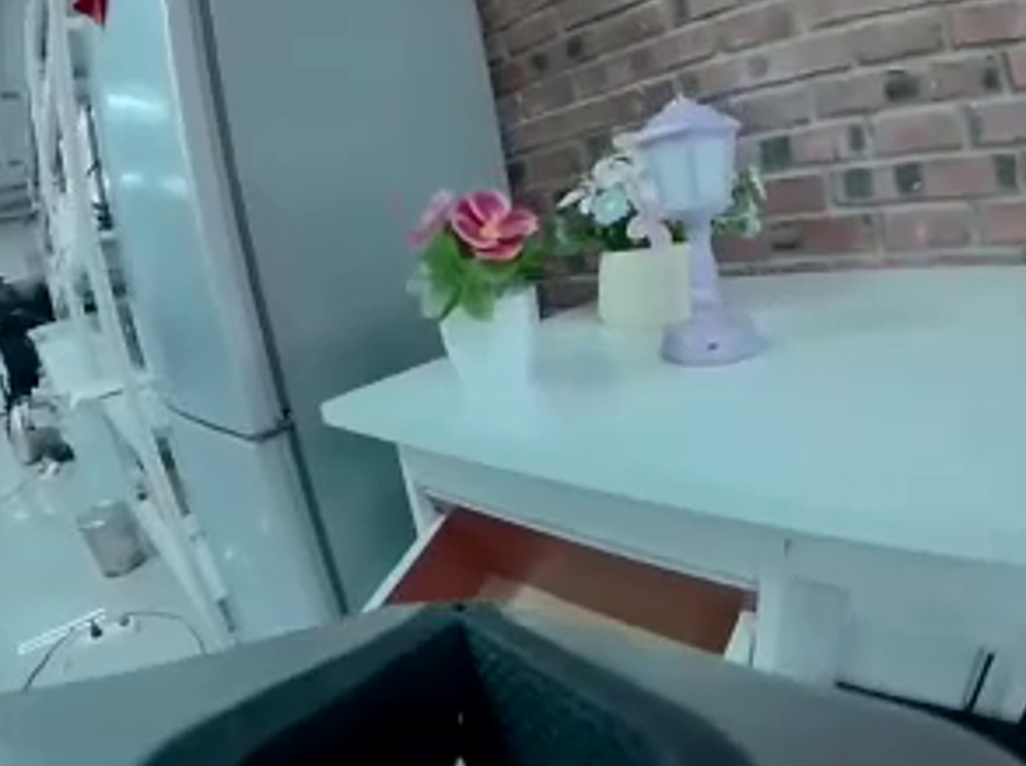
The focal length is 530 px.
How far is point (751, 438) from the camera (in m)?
0.236
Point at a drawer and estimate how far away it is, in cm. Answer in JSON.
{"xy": [470, 554], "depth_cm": 48.6}
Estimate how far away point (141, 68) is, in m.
0.576
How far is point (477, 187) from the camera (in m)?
0.851
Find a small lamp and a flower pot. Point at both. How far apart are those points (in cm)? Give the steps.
Small lamp: pixel (688, 152), depth ≈ 33.1 cm
Flower pot: pixel (495, 348), depth ≈ 37.9 cm
Difference in the image plane ≈ 18.5 cm
Depth difference = 37.9 − 33.1 = 4.8 cm
Distance = √(difference in the image plane² + depth difference²) = √(18.5² + 4.8²) = 19.1 cm
